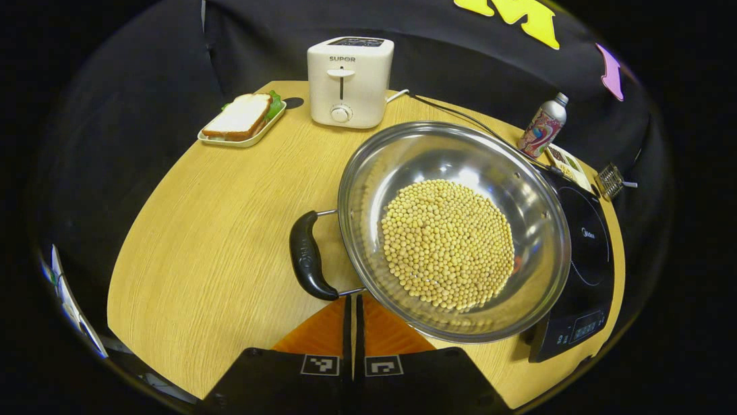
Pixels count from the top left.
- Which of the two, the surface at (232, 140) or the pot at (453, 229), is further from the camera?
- the surface at (232, 140)
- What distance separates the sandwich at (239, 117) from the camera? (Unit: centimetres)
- about 29.6 centimetres
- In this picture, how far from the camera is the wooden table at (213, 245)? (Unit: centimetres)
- about 20.8 centimetres
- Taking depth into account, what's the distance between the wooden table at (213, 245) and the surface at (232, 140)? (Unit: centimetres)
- about 20.3 centimetres
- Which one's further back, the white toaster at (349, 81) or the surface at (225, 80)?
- the surface at (225, 80)
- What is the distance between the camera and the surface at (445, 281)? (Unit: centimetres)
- about 20.8 centimetres
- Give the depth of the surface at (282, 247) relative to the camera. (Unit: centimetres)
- about 22.1 centimetres
